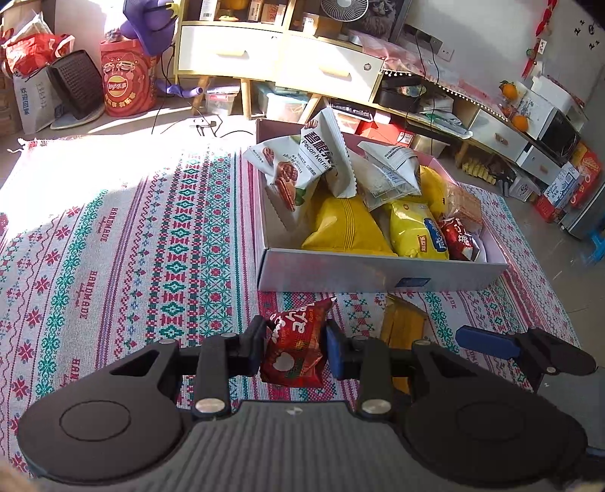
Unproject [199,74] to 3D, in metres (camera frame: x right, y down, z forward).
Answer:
(-0.341, -0.660, 0.813)

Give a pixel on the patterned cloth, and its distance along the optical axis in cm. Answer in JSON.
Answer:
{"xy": [132, 246], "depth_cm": 19.3}

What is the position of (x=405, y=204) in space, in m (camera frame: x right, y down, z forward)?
(0.095, -0.047, 0.226)

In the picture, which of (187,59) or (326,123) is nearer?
(326,123)

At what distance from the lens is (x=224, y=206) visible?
24.4cm

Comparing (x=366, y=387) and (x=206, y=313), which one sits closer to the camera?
(x=366, y=387)

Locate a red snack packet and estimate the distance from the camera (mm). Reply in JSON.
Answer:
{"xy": [297, 346], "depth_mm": 122}

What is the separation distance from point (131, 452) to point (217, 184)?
0.25 meters

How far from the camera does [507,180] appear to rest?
124.0cm

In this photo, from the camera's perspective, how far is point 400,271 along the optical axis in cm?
19.4

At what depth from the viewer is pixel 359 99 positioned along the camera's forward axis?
941 mm

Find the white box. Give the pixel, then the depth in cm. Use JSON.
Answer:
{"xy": [378, 273], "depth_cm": 19.2}

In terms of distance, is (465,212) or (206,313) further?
(465,212)

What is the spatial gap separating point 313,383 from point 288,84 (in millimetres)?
1026

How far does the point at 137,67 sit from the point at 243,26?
16.99 inches

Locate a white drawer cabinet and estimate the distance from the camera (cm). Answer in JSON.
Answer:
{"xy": [283, 58], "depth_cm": 79.6}

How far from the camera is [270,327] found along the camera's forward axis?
12.9 cm

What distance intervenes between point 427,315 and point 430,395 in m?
0.16

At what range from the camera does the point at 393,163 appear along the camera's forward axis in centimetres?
24.2

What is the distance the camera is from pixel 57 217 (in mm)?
188

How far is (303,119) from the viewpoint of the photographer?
103.5cm
